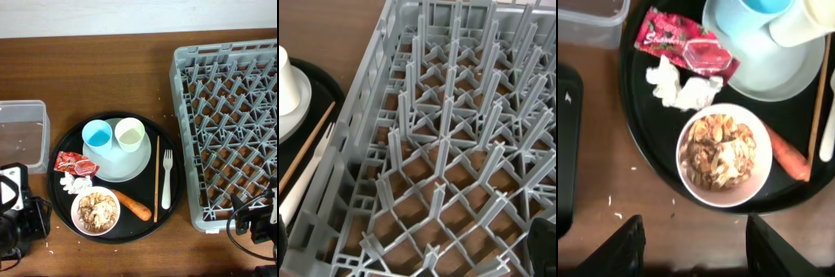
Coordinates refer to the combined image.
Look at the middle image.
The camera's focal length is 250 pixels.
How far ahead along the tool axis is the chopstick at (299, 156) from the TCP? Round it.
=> 23 centimeters
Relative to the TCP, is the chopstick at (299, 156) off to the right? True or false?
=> false
